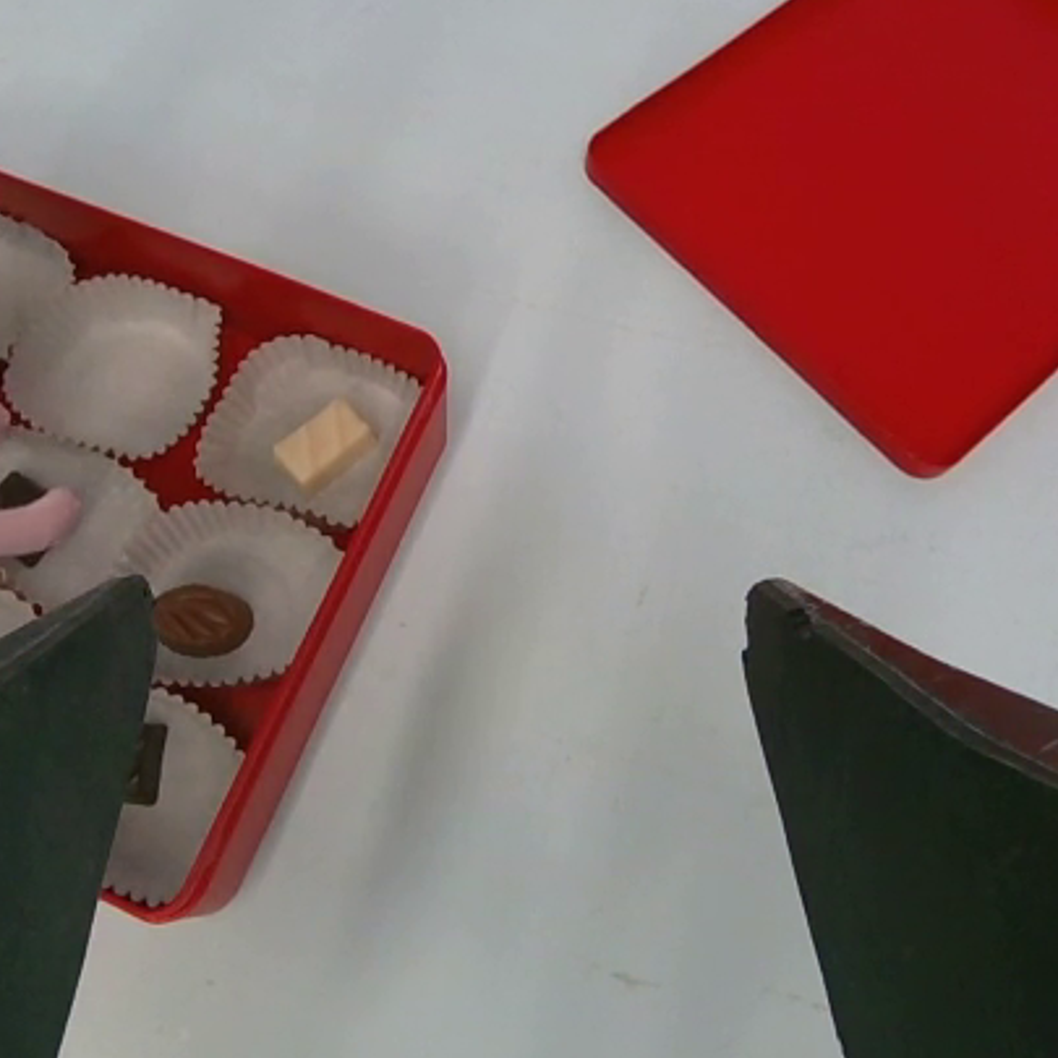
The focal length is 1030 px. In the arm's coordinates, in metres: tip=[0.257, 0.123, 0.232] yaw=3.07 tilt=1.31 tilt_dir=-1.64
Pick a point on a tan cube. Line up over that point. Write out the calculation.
Tan cube: pixel (317, 453)
Spot straight below the gripper: (458, 794)
Gap right in the image ≈ -0.051 m
Gap up in the image ≈ 0.119 m
Image right, in the arm's axes = (cos(yaw), sin(yaw)) = (cos(3.07), sin(3.07)) = (-0.997, 0.072)
Image up, in the arm's axes = (-sin(yaw), cos(yaw)) = (-0.072, -0.997)
Move = gap right × image right + gap up × image up = -0.051 × (-0.997, 0.072) + 0.119 × (-0.072, -0.997) = (0.042, -0.122) m
New position = tip + move = (0.257, 0.123) + (0.042, -0.122) = (0.299, 0.001) m
Length of the move = √(0.042² + (-0.122)²) = 0.129 m
Lined up before the move (within 0.02 m)? 0.129 ≥ 0.02, so no
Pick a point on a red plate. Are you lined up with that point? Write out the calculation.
Red plate: pixel (944, 163)
Spot straight below the gripper: (458, 794)
Gap right in the image ≈ 0.213 m
Gap up in the image ≈ 0.262 m
Image right, in the arm's axes = (cos(yaw), sin(yaw)) = (cos(3.07), sin(3.07)) = (-0.997, 0.072)
Image up, in the arm's axes = (-sin(yaw), cos(yaw)) = (-0.072, -0.997)
Move = gap right × image right + gap up × image up = 0.213 × (-0.997, 0.072) + 0.262 × (-0.072, -0.997) = (-0.231, -0.246) m
New position = tip + move = (0.257, 0.123) + (-0.231, -0.246) = (0.026, -0.123) m
Length of the move = √((-0.231)² + (-0.246)²) = 0.337 m
Lined up (within 0.02 m)? 0.337 ≥ 0.02, so no
